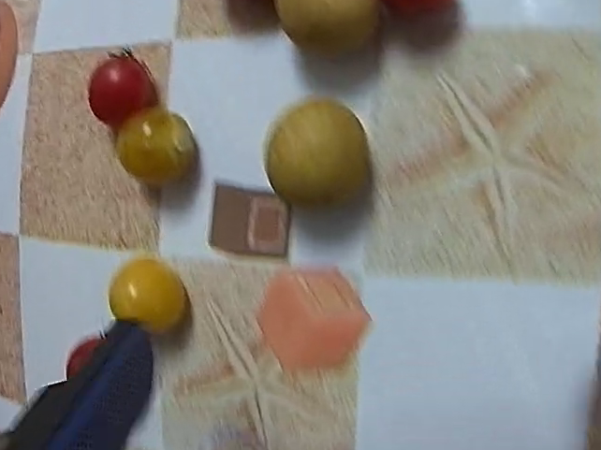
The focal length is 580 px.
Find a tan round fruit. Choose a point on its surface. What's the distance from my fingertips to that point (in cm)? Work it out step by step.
Where the fingertips would meet: pixel (383, 324), depth ≈ 12.9 cm
Tan round fruit: pixel (326, 0), depth ≈ 13.2 cm
Forward = object depth − fingertip depth = 13.2 − 12.9 = 0.3 cm
Right of the fingertips ≈ -1.3 cm
Down from the fingertips ≈ -7.6 cm
Total distance = √(forward² + right² + down²) = √(0.3² + (-1.3)² + (-7.6)²) = 7.7 cm
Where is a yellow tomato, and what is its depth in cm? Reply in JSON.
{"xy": [149, 294], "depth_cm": 14.4}
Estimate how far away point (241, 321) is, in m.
0.155
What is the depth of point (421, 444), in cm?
14.1
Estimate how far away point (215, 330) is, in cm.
15.6
